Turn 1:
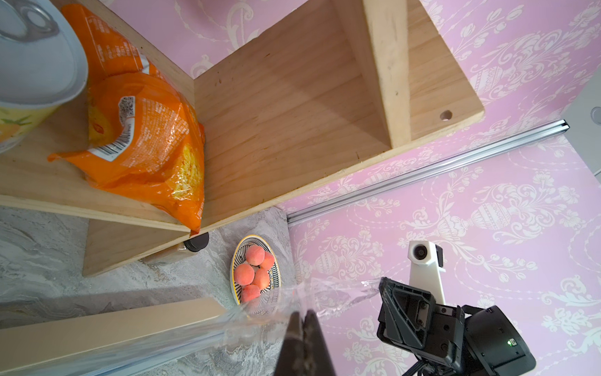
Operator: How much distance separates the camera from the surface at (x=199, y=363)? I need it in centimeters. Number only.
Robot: 42.3
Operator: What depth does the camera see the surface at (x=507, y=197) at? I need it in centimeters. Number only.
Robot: 71.4
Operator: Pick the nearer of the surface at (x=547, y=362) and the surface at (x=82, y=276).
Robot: surface at (x=82, y=276)
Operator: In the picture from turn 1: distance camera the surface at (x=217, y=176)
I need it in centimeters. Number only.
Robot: 25.6
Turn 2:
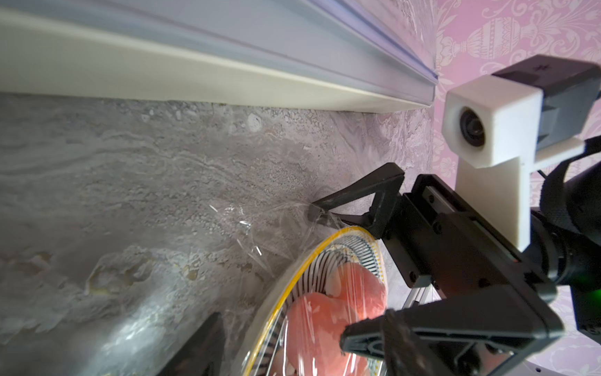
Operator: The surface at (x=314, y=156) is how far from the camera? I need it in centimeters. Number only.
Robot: 19.3
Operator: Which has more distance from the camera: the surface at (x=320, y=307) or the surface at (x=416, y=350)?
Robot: surface at (x=320, y=307)
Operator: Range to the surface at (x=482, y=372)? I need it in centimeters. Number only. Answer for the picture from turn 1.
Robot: 31.1
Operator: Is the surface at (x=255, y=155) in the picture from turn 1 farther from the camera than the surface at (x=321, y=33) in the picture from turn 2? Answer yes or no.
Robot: yes
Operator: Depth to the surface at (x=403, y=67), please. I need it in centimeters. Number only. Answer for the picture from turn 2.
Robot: 16.7
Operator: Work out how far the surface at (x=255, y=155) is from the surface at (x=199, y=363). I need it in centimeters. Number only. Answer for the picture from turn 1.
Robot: 39.9
